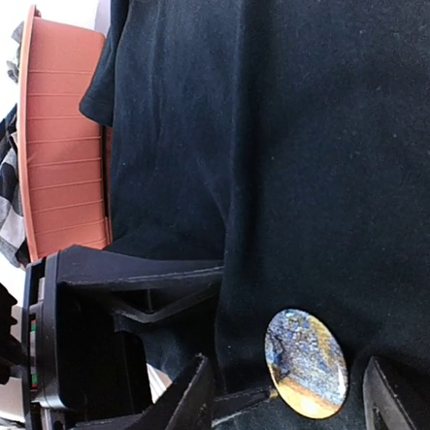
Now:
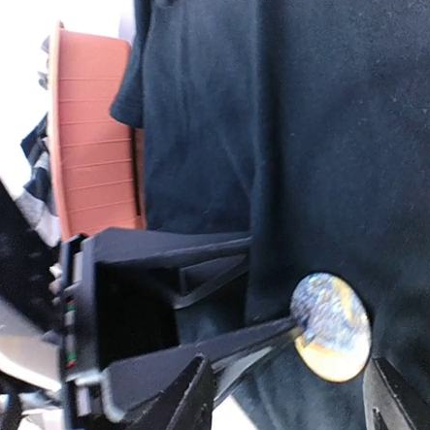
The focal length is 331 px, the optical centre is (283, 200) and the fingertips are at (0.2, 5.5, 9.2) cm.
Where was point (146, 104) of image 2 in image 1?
[116, 102]
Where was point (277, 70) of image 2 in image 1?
[259, 84]
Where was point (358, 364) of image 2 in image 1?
[334, 405]
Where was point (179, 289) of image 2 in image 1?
[145, 307]
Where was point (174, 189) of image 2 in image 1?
[140, 197]
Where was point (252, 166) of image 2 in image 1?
[228, 188]
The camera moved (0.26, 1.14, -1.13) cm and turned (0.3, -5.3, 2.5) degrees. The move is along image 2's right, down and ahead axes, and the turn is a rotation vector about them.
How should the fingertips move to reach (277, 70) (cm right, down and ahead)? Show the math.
Match in image 1: (259, 84)
Lens distortion: too large to triangulate
Depth ≈ 12.9 cm
Right of the camera ≈ -0.3 cm
Down from the camera ≈ -5.4 cm
Offset = (right, down, depth) - fingertips = (-0.3, -5.4, 12.9) - (0.2, 5.5, 9.2) = (-0.5, -10.9, 3.7) cm
Between the fingers? no
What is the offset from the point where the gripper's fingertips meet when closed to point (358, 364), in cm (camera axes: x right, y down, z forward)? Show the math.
Match in image 1: (334, 405)
Lens distortion: too large to triangulate
Depth ≈ 10.9 cm
Right of the camera ≈ 2.8 cm
Down from the camera ≈ 6.0 cm
Offset = (right, down, depth) - fingertips = (2.8, 6.0, 10.9) - (0.2, 5.5, 9.2) = (2.6, 0.5, 1.7) cm
Between the fingers? maybe
